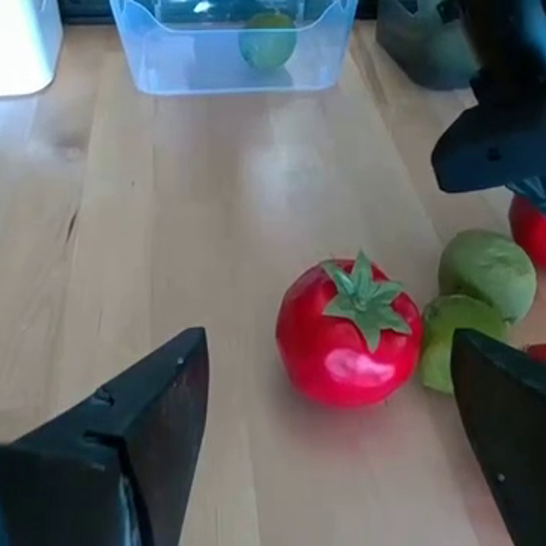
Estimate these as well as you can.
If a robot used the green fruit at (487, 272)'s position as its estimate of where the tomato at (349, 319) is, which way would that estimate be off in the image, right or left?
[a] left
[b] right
[b]
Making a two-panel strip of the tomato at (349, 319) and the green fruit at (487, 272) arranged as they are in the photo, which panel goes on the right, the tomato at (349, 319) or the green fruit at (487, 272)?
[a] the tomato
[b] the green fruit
[b]
